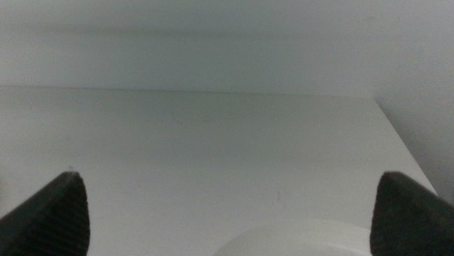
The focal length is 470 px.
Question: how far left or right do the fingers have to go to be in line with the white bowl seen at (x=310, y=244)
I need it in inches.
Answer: right by 3.0

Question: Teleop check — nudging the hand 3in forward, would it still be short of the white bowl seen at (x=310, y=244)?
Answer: Yes.

